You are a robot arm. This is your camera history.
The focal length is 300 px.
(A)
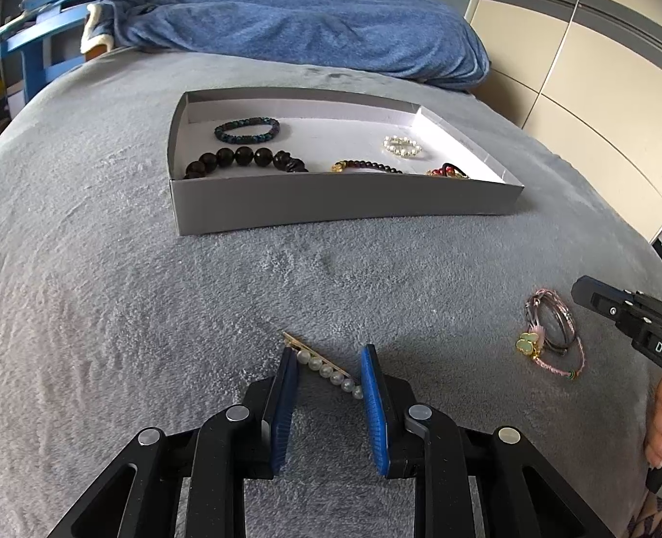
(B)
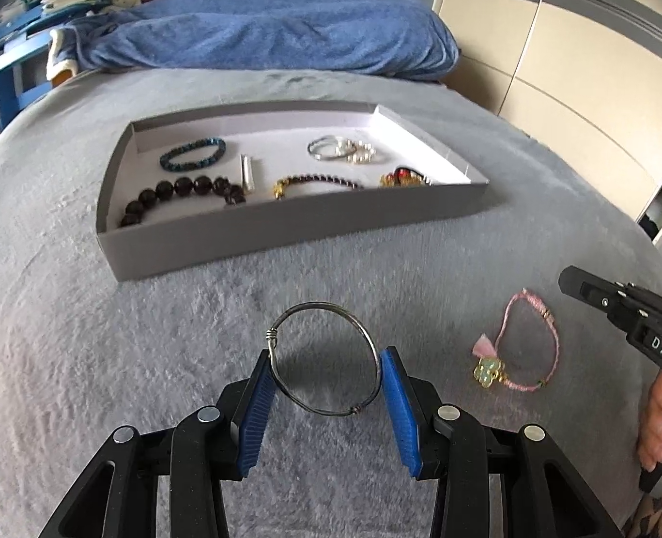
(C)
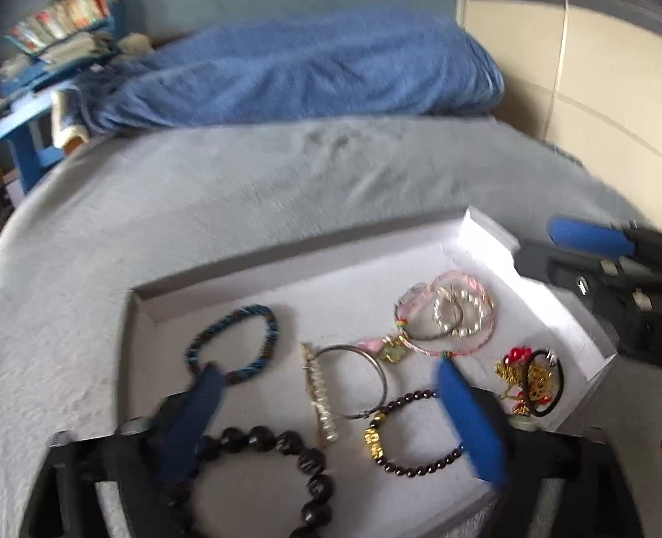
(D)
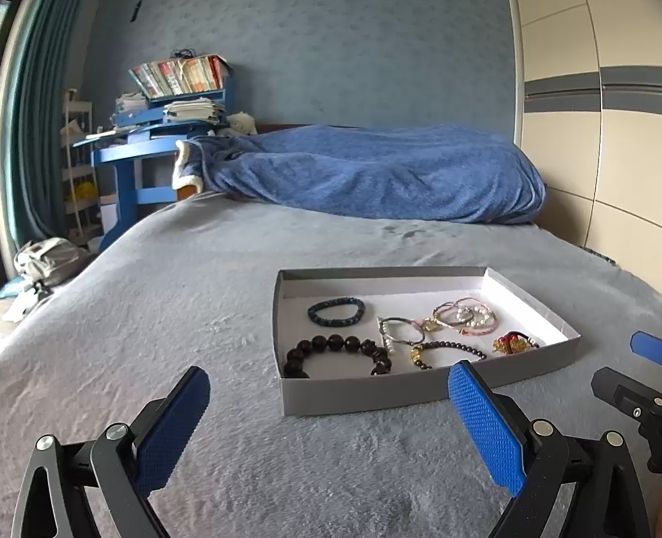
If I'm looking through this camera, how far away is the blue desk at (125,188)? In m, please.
Somewhere near 1.509 m.
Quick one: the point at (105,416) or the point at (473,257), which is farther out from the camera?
The more distant is the point at (473,257).
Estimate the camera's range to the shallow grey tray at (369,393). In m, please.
It's about 0.184 m away.
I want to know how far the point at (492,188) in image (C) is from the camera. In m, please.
Around 0.394 m.
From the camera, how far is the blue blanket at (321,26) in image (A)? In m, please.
Approximately 0.705 m.
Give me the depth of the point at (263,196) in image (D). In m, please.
About 0.981 m.
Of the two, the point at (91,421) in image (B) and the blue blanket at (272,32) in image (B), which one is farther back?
The blue blanket at (272,32) in image (B), by depth.
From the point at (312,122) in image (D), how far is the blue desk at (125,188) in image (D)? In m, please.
It comes to 1.235 m.
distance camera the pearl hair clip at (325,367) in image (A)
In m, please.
Somewhere near 0.116 m.
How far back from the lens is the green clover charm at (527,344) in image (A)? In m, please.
It's about 0.145 m away.
